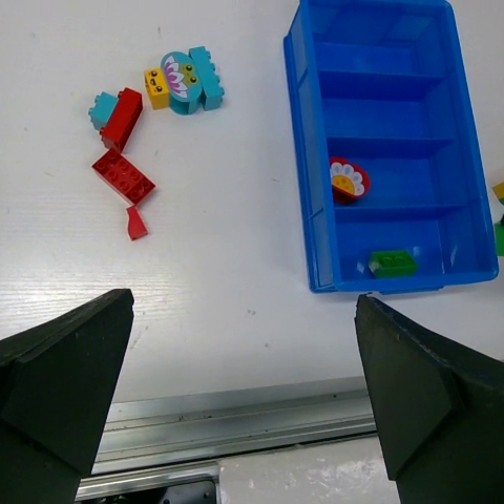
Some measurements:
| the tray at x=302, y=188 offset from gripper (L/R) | right: 5.7 centimetres |
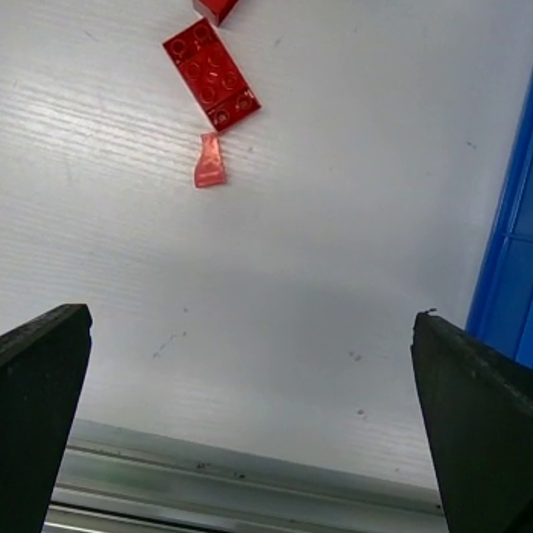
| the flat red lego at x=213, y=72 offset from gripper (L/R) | left: 3.1 centimetres |
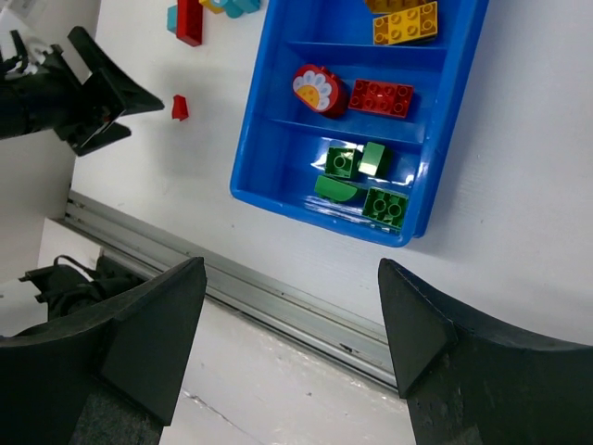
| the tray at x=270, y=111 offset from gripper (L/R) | left: 3.4 centimetres |
